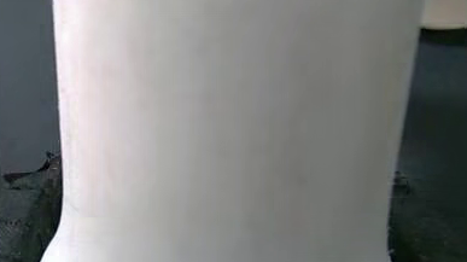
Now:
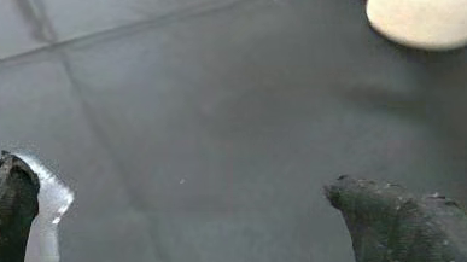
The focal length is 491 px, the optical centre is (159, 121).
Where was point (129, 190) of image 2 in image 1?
out of view
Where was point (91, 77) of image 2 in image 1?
hidden
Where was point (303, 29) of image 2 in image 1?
hidden
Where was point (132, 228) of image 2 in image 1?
out of view
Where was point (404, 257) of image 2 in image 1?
on the gripper
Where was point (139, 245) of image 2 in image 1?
out of view
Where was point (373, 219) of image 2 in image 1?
on the gripper
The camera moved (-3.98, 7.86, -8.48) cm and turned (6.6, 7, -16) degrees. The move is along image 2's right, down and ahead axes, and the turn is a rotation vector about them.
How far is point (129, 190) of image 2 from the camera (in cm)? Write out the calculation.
Match in image 1: out of view, so can't triangulate
Depth by eye ≈ 20.4 cm
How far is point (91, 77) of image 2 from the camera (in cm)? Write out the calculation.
Match in image 1: hidden, so can't triangulate
Depth by eye ≈ 26.2 cm
